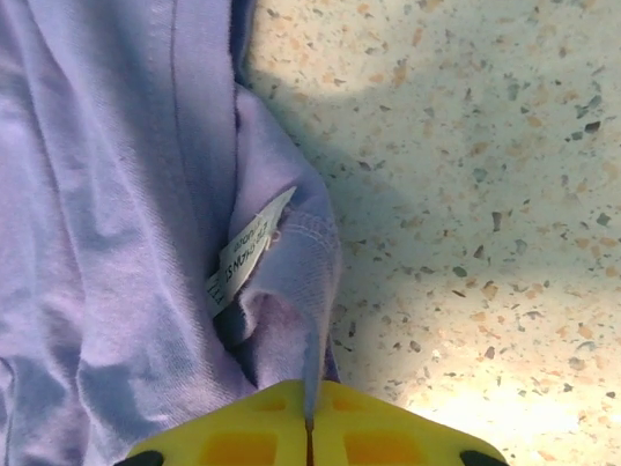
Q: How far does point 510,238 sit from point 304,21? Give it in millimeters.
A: 75 mm
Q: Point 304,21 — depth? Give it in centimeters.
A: 11.8 cm
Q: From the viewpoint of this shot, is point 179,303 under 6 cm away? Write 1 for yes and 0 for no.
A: 0
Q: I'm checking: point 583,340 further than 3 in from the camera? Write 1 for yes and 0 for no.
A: 1
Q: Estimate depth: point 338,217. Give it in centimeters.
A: 12.5 cm
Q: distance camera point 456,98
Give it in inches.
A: 4.2 in
